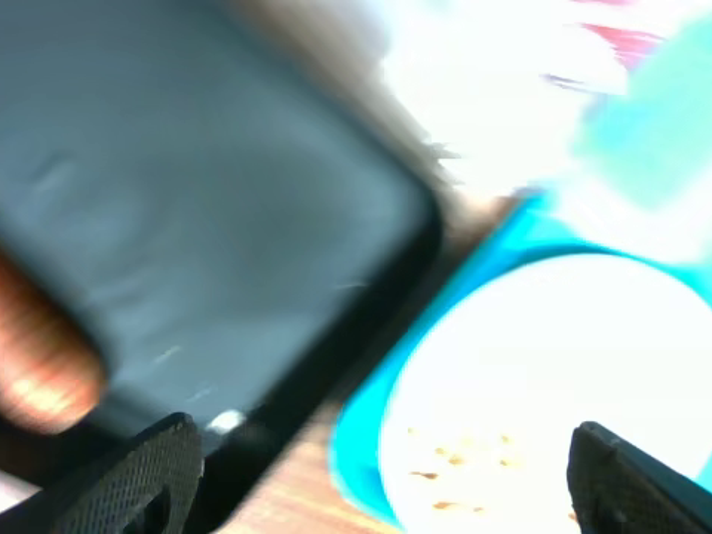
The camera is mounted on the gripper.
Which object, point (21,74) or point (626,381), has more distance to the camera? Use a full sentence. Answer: In this photo, of point (21,74) and point (626,381), the more distant one is point (626,381).
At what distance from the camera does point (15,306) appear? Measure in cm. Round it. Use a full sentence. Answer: The depth of point (15,306) is 20 centimeters.
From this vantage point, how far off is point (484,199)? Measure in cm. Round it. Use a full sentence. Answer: The camera is separated from point (484,199) by 21 centimeters.
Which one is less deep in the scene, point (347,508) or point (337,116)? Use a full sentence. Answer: Of the two, point (347,508) and point (337,116), the one nearest the camera is point (337,116).
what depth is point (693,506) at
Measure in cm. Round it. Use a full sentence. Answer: Point (693,506) has a depth from the camera of 6 centimeters.
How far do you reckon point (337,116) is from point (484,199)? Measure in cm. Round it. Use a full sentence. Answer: As the crow flies, point (337,116) to point (484,199) is 7 centimeters.
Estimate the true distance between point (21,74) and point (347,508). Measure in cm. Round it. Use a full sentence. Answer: The distance separating point (21,74) and point (347,508) is roughly 25 centimeters.
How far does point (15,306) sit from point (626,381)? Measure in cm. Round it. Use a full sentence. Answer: Between point (626,381) and point (15,306), the distance is 29 centimeters.
